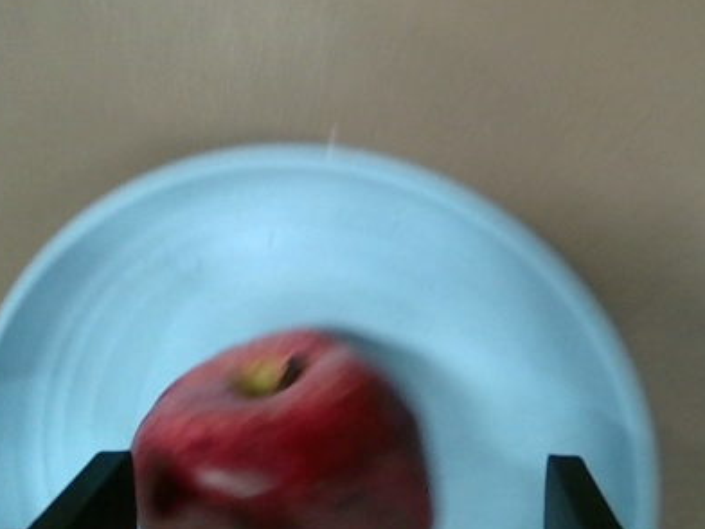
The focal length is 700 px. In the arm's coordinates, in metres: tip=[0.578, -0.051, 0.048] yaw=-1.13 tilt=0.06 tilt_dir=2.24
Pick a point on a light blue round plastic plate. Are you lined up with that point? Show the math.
Light blue round plastic plate: pixel (223, 249)
Going straight down, the gripper lands at: (339, 494)
Offset right in the image: about -0.037 m
Offset up in the image: about 0.054 m
Image right, in the arm's axes = (cos(yaw), sin(yaw)) = (cos(-1.13), sin(-1.13)) = (0.427, -0.904)
Image up, in the arm's axes = (-sin(yaw), cos(yaw)) = (0.904, 0.427)
Move = offset right * image right + offset up * image up = -0.037 * (0.427, -0.904) + 0.054 * (0.904, 0.427) = (0.033, 0.057) m
Goal = tip + move = (0.578, -0.051) + (0.033, 0.057) = (0.611, 0.006) m
Length of the move = sqrt(0.033^2 + 0.057^2) = 0.066 m
Lined up (within 0.02 m)? 0.066 >= 0.02, so no
